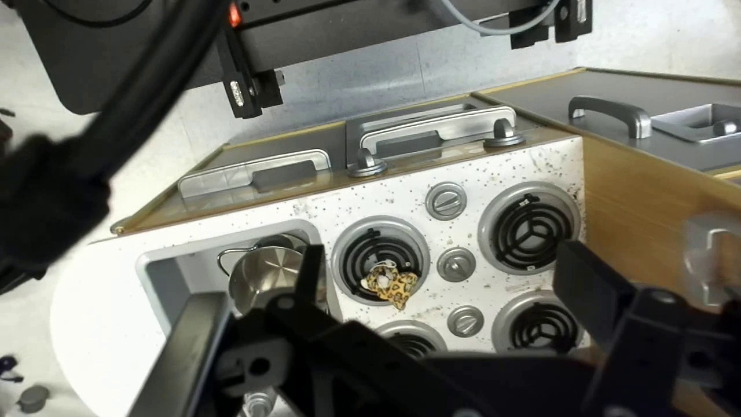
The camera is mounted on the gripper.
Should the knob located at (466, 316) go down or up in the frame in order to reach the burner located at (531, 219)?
Up

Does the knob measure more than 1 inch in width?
Yep

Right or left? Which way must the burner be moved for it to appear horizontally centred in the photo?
Left

